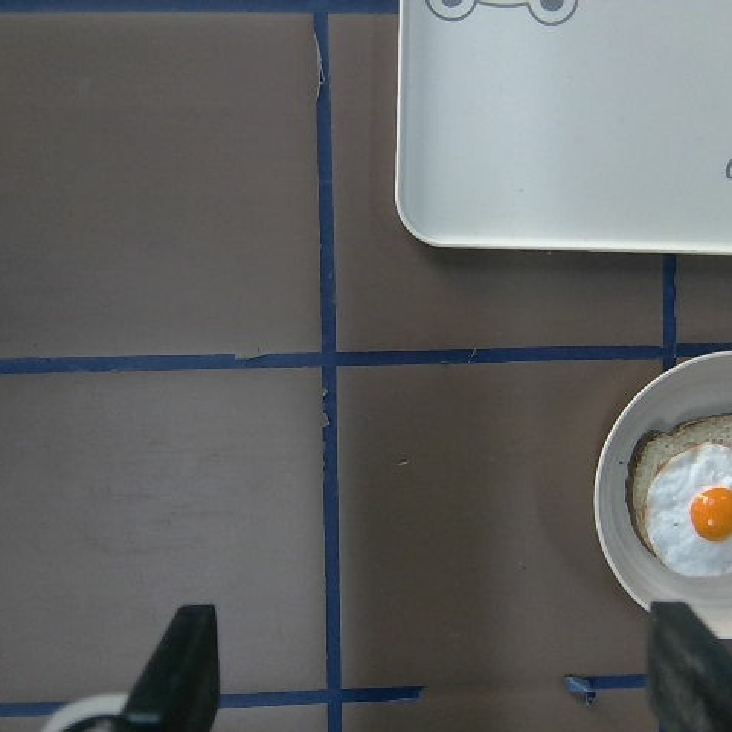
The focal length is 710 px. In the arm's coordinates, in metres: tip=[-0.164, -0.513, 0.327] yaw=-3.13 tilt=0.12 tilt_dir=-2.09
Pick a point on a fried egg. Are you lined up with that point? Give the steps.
Fried egg: pixel (711, 504)
Where the gripper would land: (364, 449)
Offset right in the picture ≈ 0.229 m
Offset up in the picture ≈ -0.040 m
Picture right, in the arm's axes = (cos(yaw), sin(yaw)) = (cos(-3.13), sin(-3.13)) = (-1.000, -0.012)
Picture up, in the arm's axes = (-sin(yaw), cos(yaw)) = (0.012, -1.000)
Move = offset right × picture right + offset up × picture up = 0.229 × (-1.000, -0.012) + (-0.040) × (0.012, -1.000) = (-0.229, 0.037) m
Target = tip + move = (-0.164, -0.513) + (-0.229, 0.037) = (-0.393, -0.476) m
Distance to move = √((-0.229)² + 0.037²) = 0.232 m
Lined up (within 0.02 m)? 0.232 ≥ 0.02, so no
